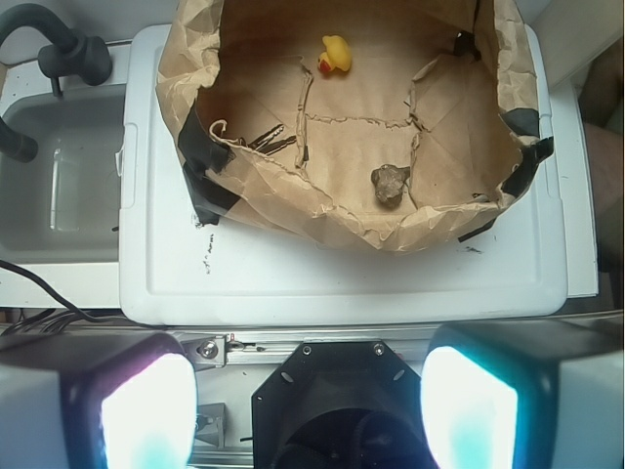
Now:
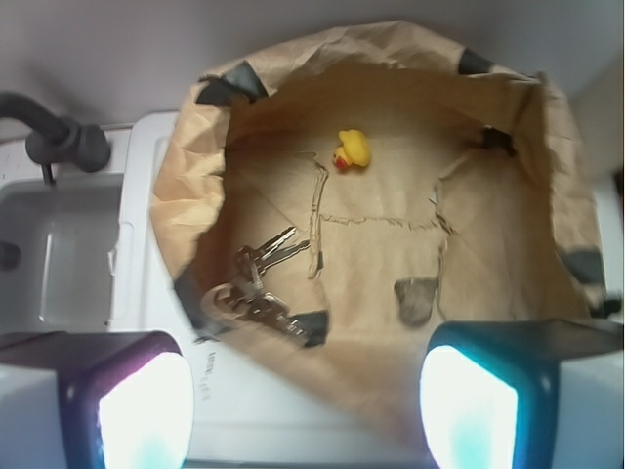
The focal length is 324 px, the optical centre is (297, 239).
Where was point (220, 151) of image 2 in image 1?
[216, 32]
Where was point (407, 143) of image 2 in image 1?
[386, 50]
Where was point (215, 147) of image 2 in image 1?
[212, 26]
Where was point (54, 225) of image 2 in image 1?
[60, 142]
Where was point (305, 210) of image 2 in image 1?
[292, 110]
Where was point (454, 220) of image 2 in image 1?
[425, 119]
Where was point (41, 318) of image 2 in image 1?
[52, 227]
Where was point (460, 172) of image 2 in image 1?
[432, 76]
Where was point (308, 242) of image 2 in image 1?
[294, 137]
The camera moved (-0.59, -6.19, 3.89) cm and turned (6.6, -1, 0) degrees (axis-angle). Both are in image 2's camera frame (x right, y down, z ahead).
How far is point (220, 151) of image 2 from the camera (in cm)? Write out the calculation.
Same point in image 1: (216, 32)
Lens distortion: too large to triangulate
Estimated depth ≈ 17.6 cm
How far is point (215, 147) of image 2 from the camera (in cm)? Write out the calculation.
Same point in image 1: (212, 26)
Lens distortion: too large to triangulate
Estimated depth ≈ 17.4 cm
